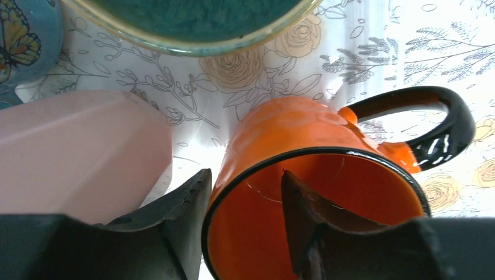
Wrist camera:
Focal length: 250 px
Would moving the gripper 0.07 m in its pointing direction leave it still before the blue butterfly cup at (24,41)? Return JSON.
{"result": false}
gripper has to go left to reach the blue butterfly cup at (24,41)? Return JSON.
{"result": true}
